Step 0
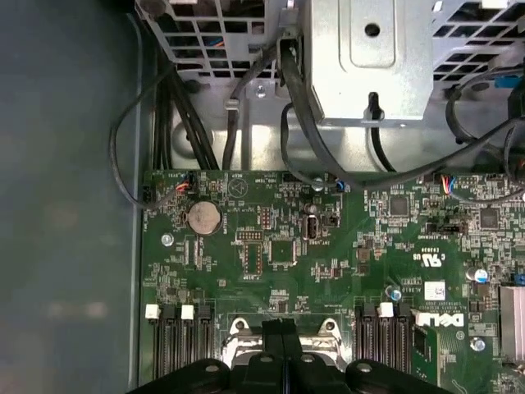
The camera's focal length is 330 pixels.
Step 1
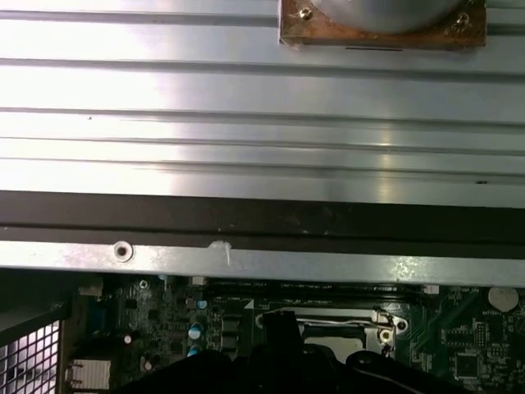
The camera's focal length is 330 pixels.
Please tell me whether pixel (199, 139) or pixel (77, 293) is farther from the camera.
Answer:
pixel (199, 139)
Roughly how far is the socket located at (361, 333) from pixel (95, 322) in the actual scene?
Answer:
176 millimetres
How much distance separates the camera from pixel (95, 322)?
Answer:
213 millimetres
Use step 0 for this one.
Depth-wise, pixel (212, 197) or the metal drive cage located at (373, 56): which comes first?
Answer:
the metal drive cage located at (373, 56)
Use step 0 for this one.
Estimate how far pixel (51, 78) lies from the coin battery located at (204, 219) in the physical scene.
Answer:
108 millimetres
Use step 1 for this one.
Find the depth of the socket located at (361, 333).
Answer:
213 millimetres
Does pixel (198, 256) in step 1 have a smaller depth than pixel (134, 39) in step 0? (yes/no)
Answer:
yes
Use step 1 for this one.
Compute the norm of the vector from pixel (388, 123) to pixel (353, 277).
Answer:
211 millimetres
